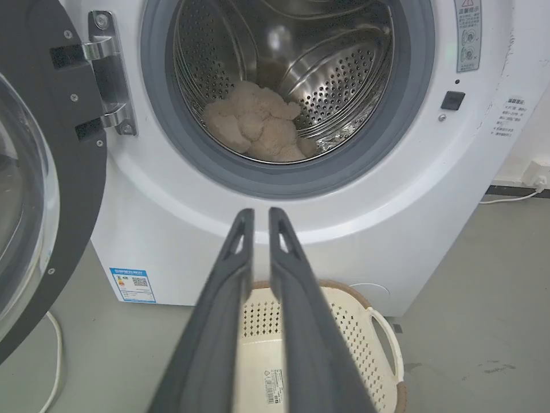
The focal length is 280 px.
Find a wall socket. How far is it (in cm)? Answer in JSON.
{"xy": [544, 168], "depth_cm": 92.9}
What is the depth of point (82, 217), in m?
0.328
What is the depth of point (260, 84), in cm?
64.6
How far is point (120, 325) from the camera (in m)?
0.573
